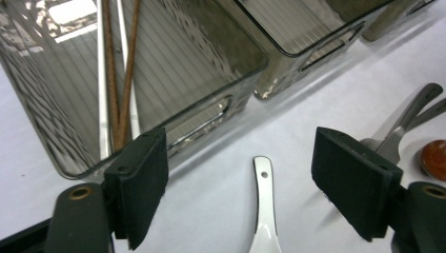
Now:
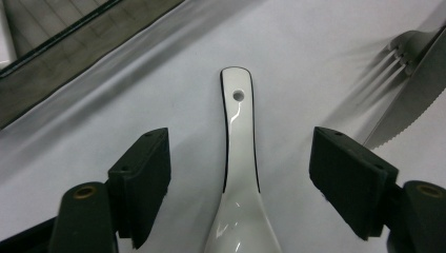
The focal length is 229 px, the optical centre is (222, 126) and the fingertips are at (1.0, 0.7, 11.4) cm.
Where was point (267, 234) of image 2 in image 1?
out of view
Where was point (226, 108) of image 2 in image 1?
[257, 181]
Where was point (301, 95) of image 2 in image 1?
[301, 175]
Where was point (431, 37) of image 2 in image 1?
[379, 143]
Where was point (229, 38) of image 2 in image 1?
[258, 138]
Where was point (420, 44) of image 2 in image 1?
[373, 148]
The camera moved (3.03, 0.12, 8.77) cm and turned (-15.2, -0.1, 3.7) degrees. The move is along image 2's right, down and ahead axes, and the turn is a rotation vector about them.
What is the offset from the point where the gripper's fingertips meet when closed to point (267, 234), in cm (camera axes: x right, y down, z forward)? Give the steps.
In image 1: out of view, so can't triangulate
Estimated depth ≈ 12.0 cm
Right of the camera = (x - centre x) * depth / focal length = (267 - 222) * 12.0 / 229 = 2.4 cm
Down from the camera = (y - centre y) * depth / focal length = (234 - 126) * 12.0 / 229 = 5.7 cm
Offset = (right, down, depth) - fingertips = (2.4, 5.7, 12.0) - (1.0, 0.7, 11.4) = (1.4, 5.0, 0.6) cm
If I closed now, would that point be between the fingertips? no
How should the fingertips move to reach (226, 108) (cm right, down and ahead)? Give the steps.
In image 1: (257, 181)
Lens distortion: small
Without the rotation = (257, 181) rotated by (15.2, 0.1, -3.7) degrees = (258, 117)
Parallax in x = 258 - 226 = 32 px
Pixels from centre = 258 - 222 = 36 px
Depth = (focal length * move right - pixels from centre * move ahead) / parallax = (229 * 3.03 - 36 * 8.77) / 32 = (693.87 - 315.72) / 32 = 378.15 / 32 = 11.8 cm
Right of the camera = (x - centre x) * depth / focal length = (226 - 222) * 11.8 / 229 = 0.2 cm
Down from the camera = (y - centre y) * depth / focal length = (108 - 126) * 11.8 / 229 = -0.9 cm
Offset = (right, down, depth) - fingertips = (0.2, -0.9, 11.8) - (1.0, 0.7, 11.4) = (-0.8, -1.6, 0.4) cm
If I closed now, would that point be between the fingertips? maybe
